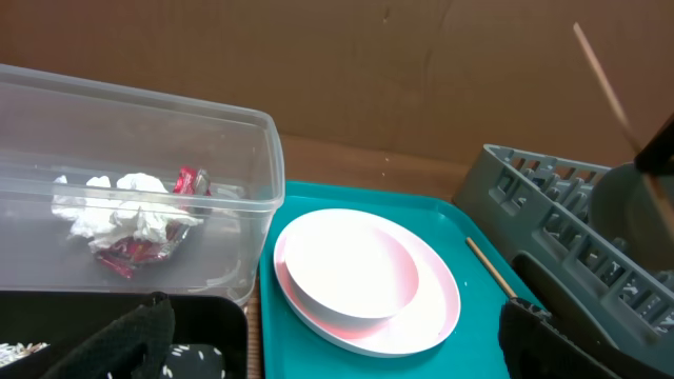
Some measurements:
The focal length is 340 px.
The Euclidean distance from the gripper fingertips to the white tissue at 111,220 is 19.1 centimeters.
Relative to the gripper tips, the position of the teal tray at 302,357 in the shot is lower.
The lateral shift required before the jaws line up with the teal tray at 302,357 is 2.6 centimeters to the left.
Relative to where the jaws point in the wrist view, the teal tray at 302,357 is 15.7 centimeters down.
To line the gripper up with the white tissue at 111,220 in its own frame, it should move 14.5 centimeters to the left and 4.1 centimeters down.
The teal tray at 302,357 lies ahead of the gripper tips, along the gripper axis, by 10.7 centimeters.
